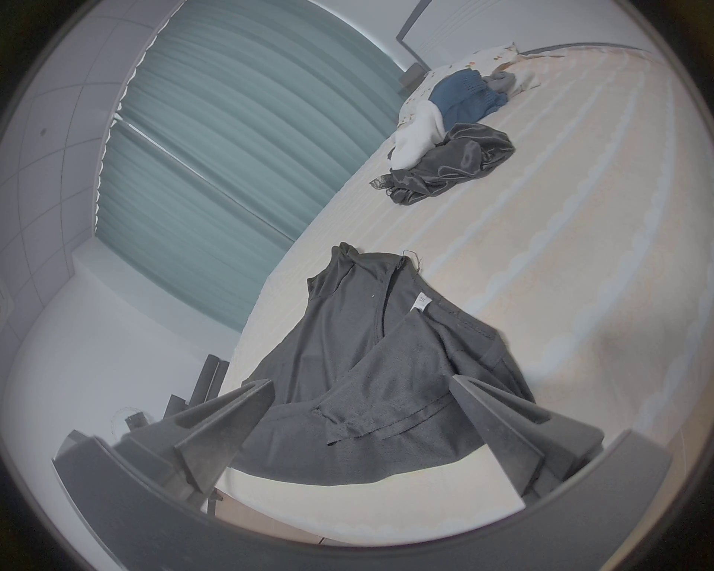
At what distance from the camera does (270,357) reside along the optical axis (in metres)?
0.449

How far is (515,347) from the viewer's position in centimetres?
11.2

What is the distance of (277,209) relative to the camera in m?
1.529

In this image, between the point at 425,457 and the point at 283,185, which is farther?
the point at 283,185

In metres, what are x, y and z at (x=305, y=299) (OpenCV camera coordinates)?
(-0.135, 0.036, 0.502)

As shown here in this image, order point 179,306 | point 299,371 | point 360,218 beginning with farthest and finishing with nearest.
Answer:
1. point 179,306
2. point 360,218
3. point 299,371

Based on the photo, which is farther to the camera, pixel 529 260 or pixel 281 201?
pixel 281 201

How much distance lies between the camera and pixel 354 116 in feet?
3.845

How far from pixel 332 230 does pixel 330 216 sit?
0.234 m

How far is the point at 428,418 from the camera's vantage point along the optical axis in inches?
4.99

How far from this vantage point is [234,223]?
155.1 centimetres

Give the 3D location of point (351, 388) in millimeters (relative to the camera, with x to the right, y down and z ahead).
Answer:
(-6, 107, 185)

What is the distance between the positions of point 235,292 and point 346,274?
2178 mm

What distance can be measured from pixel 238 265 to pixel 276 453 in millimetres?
1993

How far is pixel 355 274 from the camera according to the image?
346 mm

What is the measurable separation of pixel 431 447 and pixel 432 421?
0.020m

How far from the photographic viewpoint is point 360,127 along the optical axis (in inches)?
48.41

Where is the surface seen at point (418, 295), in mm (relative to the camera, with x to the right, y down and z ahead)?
(70, 11, 214)

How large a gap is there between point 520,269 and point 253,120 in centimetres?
180.0

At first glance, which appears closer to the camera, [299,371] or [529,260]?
[529,260]

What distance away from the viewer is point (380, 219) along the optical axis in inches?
16.23

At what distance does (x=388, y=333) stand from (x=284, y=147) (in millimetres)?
1635

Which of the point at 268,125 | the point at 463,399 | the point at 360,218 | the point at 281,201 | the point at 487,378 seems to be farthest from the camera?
the point at 281,201
